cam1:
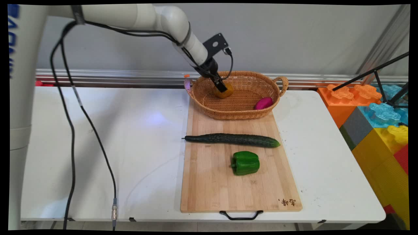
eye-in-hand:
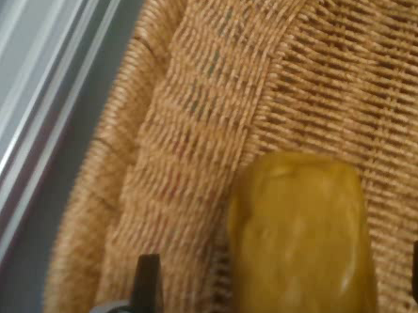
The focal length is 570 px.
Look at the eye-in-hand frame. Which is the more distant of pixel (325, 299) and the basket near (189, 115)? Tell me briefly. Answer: It's the basket near (189, 115).
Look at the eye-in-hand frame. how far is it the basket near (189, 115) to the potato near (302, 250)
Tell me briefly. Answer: Close to 3.5 inches.
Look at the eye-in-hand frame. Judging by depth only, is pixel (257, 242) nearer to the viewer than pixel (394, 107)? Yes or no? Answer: yes
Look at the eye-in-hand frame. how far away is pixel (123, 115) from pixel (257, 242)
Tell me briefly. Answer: About 3.0 inches apart.
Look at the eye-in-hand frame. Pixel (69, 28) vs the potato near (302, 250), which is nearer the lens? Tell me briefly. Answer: The potato near (302, 250) is closer to the camera.
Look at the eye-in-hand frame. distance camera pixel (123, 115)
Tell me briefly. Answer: About 9.2 inches.
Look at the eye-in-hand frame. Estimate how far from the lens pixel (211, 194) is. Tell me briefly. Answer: Pixel (211, 194) sits about 10.8 inches away.
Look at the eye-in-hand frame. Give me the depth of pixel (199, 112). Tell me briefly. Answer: That's 10.8 inches.
